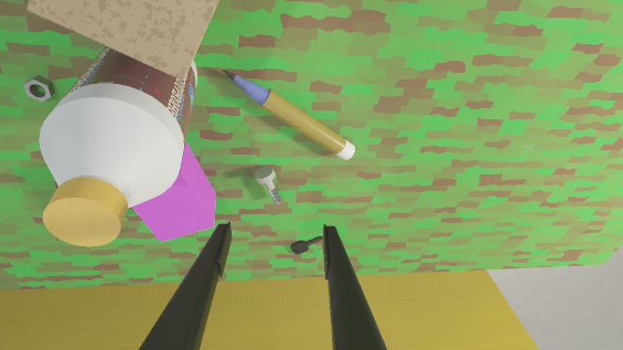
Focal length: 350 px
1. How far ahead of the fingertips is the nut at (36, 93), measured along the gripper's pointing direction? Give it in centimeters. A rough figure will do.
about 14 centimeters
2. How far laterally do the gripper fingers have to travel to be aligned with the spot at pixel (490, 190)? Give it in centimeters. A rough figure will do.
23 centimeters right
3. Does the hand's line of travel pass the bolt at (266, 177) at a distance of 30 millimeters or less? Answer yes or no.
no
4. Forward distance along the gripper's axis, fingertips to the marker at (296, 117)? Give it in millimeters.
about 161 millimeters
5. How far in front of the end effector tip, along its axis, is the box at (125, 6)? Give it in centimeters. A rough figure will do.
about 6 centimeters
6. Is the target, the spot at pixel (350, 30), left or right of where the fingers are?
right
